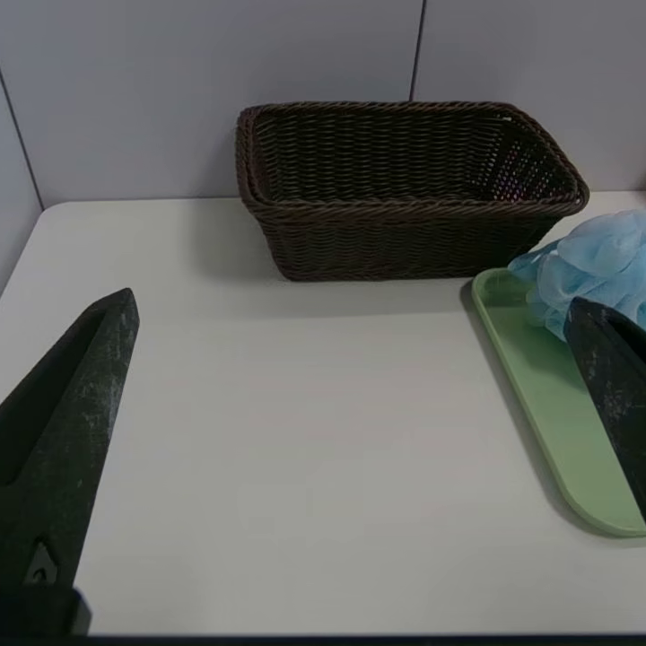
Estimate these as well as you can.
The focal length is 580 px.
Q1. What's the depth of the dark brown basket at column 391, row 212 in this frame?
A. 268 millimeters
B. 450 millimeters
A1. B

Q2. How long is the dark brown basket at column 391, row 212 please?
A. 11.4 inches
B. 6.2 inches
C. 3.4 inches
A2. A

